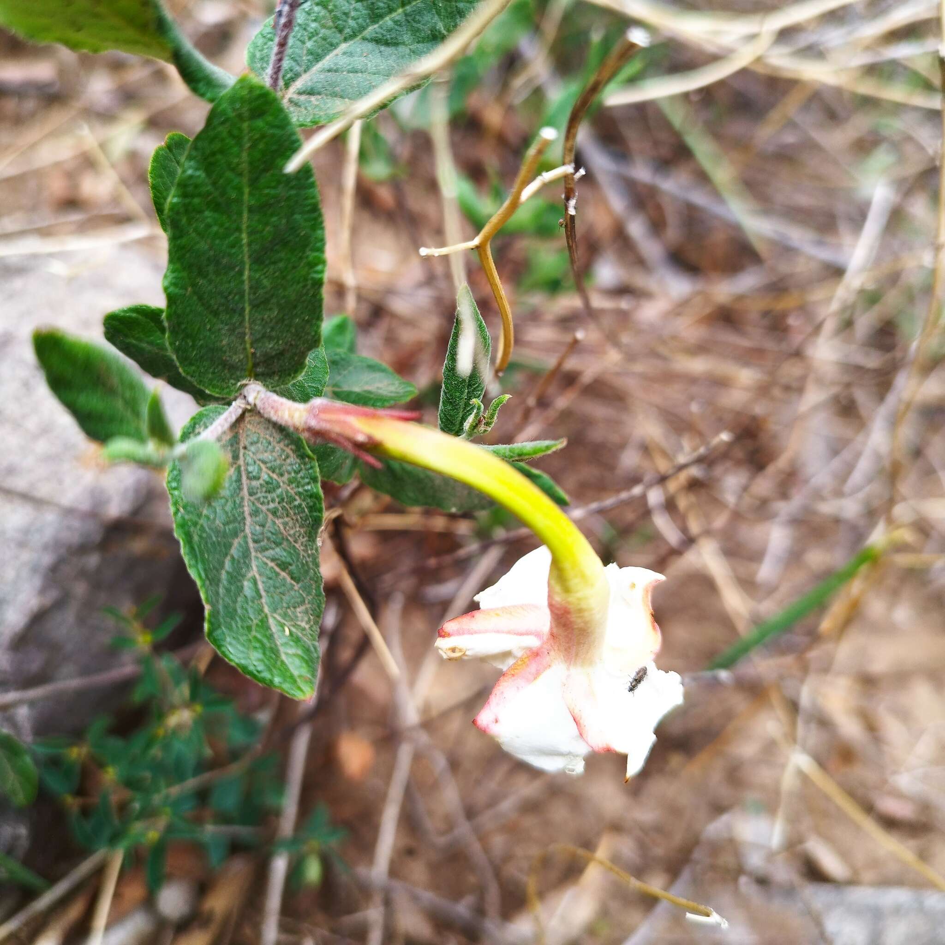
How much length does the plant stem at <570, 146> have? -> 2.1 inches
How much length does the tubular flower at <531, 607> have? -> 3.1 inches
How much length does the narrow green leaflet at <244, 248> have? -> 1.9 inches
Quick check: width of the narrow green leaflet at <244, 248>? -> 0.9 inches
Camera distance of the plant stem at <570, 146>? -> 8.1 inches
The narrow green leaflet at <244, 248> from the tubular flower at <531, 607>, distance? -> 2.7 inches
